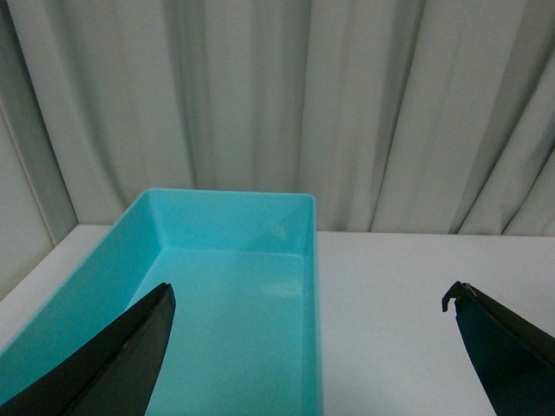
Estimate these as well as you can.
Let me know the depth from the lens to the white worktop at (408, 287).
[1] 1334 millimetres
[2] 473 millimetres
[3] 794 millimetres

2

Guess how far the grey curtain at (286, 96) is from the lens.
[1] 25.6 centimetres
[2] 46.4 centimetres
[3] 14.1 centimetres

2

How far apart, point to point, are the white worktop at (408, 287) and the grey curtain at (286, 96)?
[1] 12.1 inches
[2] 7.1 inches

1

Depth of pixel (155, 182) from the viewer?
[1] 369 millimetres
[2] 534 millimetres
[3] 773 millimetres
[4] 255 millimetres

2

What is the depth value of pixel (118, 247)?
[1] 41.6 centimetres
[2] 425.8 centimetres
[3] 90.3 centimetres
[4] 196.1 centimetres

1

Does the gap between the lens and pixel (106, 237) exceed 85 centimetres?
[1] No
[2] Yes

1

